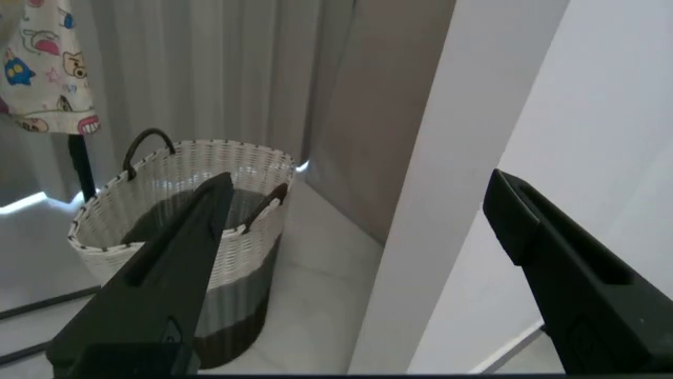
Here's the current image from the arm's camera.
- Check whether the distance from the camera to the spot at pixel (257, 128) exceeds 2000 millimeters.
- no
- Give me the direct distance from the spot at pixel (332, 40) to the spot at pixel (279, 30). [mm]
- approx. 270 millimeters
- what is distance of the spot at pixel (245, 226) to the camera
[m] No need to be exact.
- approx. 0.63 meters
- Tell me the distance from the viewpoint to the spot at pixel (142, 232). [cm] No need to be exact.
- approx. 80 centimeters
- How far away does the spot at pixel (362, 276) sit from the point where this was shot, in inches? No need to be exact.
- approx. 49 inches
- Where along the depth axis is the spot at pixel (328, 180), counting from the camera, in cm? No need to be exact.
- approx. 165 centimeters
